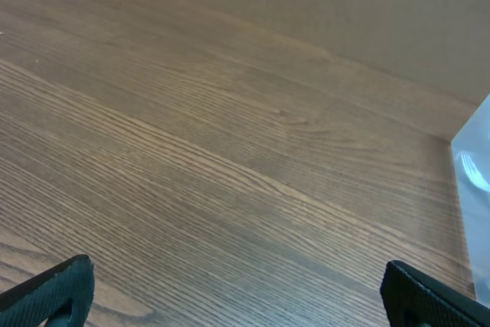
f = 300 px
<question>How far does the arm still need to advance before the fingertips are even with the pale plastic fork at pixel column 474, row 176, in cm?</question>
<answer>21.7 cm ahead.</answer>
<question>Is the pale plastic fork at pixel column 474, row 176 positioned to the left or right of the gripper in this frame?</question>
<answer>Right.</answer>
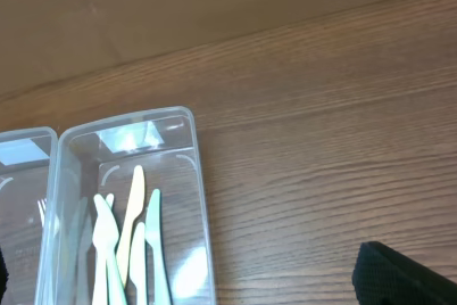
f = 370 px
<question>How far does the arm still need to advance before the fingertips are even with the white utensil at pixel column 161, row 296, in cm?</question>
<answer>25.0 cm ahead.</answer>
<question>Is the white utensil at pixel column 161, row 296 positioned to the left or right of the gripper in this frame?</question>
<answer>Left.</answer>
